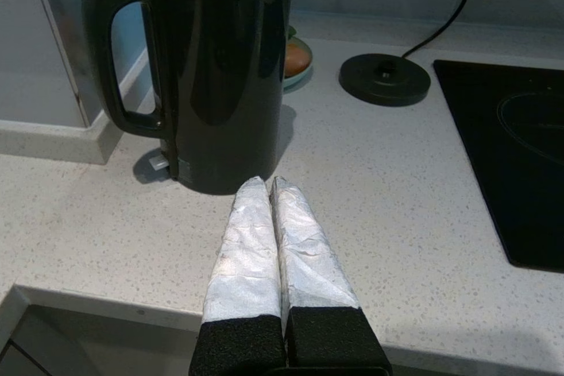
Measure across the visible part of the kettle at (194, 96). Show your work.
Physical span ≈ 16.8 cm
Opposite edges: (100, 96), (281, 96)
Span in the image = 281 - 100 = 181 px
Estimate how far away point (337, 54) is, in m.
0.645
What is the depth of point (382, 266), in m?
0.363
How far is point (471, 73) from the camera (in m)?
0.596
